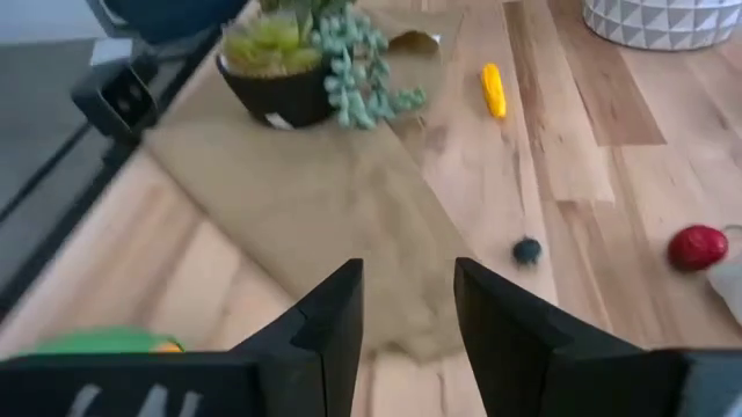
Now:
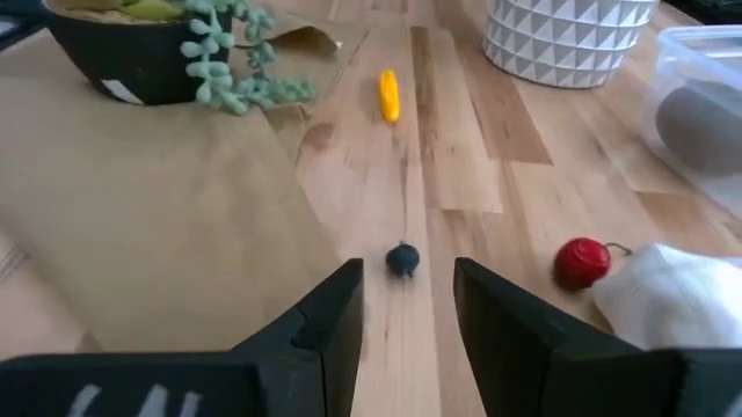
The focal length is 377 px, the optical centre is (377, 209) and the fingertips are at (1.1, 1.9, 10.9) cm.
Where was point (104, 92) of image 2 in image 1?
[266, 123]
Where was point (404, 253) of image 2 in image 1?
[527, 245]
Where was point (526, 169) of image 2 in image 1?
[637, 152]
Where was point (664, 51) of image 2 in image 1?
out of view
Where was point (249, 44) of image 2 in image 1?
[367, 61]
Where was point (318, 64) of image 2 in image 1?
[420, 61]
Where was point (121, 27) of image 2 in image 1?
[281, 78]
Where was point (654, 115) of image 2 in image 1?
out of view
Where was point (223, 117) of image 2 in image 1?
[357, 133]
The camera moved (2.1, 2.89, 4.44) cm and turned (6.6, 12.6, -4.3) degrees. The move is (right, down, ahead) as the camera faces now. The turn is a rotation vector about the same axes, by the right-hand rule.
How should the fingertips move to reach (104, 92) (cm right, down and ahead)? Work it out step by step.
Same point in image 1: (266, 123)
Lens distortion: small
Without the rotation = (266, 123) rotated by (-6.6, -12.6, 4.3) degrees = (178, 150)
Parallax in x = 178 − 104 = 74 px
Pixels from centre = 178 − 377 = -199 px
Depth = (focal length × move right − pixels from centre × move ahead) / parallax = (377 × 2.1 − (-199) × 4.44) / 74 = (791.7 − (-883.56)) / 74 = 1675.26 / 74 = 22.6 cm
Right of the camera ≈ -16.6 cm
Down from the camera ≈ -7.2 cm
From the fingertips = (right, down, depth) − fingertips = (-16.6, -7.2, 22.6) − (1.1, 1.9, 10.9) = (-17.7, -9.1, 11.7) cm
If I closed now, would that point be between the fingertips? no
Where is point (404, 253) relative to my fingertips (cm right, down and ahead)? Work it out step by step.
Same point in image 1: (527, 245)
Lens distortion: small
Without the rotation = (527, 245) rotated by (-6.6, -12.6, 4.3) degrees = (435, 294)
Parallax in y = 294 − 253 = 41 px
Pixels from centre = 294 − 209 = 85 px
Depth = (focal length × move down − pixels from centre × move ahead) / parallax = (377 × 2.89 − 85 × 4.44) / 41 = (1089.53 − 377.4) / 41 = 712.13 / 41 = 17.4 cm
Right of the camera = (x − centre x) × depth / focal length = (404 − 377) × 17.4 / 377 = 1.2 cm
Down from the camera = (y − centre y) × depth / focal length = (253 − 209) × 17.4 / 377 = 2.0 cm
From the fingertips = (right, down, depth) − fingertips = (1.2, 2.0, 17.4) − (1.1, 1.9, 10.9) = (0.1, 0.1, 6.5) cm
If I closed now, would that point be between the fingertips? no
